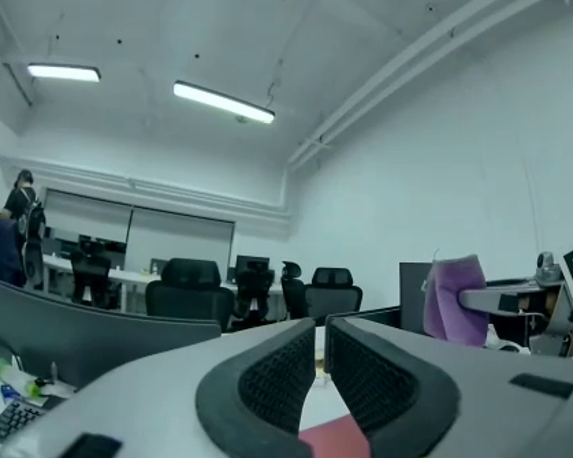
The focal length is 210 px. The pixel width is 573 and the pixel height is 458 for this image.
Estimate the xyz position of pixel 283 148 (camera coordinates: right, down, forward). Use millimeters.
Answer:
(-79, -1507, 3721)

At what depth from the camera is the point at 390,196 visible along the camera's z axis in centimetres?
179.1

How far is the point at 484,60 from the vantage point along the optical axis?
0.853 metres

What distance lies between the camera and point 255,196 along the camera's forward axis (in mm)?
3659

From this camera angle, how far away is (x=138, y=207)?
3.239 metres

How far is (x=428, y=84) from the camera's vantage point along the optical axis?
1389 mm

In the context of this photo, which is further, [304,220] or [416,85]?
[304,220]

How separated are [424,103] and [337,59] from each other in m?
1.166

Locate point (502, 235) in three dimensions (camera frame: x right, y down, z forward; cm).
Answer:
(129.1, 6.2, 84.4)

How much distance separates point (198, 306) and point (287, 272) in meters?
1.133

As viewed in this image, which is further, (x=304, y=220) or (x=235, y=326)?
(x=304, y=220)

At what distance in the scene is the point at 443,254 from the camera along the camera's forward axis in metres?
1.233

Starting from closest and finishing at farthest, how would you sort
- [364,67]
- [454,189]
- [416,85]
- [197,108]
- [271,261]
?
[454,189] → [416,85] → [364,67] → [197,108] → [271,261]

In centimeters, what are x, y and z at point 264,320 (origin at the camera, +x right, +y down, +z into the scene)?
(-36.4, 141.5, 310.8)

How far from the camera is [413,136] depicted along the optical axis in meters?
1.562

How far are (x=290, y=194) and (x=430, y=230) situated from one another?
112.69 inches

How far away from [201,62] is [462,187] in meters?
3.135

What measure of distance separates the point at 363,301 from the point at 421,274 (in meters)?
1.358

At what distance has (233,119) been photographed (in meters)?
3.079

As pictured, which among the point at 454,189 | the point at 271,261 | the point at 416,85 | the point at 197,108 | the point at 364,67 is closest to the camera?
the point at 454,189

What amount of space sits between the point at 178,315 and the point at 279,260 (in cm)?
279.0

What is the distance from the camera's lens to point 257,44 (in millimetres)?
1862
